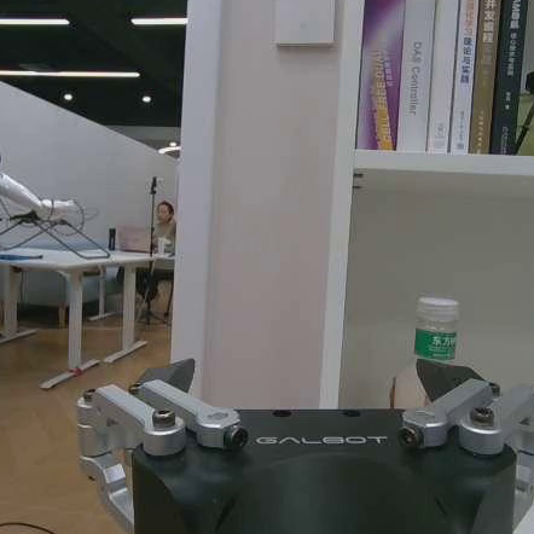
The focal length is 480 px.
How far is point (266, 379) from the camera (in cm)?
73.5
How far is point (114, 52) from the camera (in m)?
6.411
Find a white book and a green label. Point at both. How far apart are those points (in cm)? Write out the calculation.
White book: at (421, 7), depth ≈ 49.1 cm
Green label: at (431, 343), depth ≈ 46.6 cm
Difference in the image plane ≈ 34.5 cm
Depth difference = 49.1 − 46.6 = 2.5 cm
Total distance = √(difference in the image plane² + depth difference²) = √(34.5² + 2.5²) = 34.6 cm
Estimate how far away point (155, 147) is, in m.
6.857
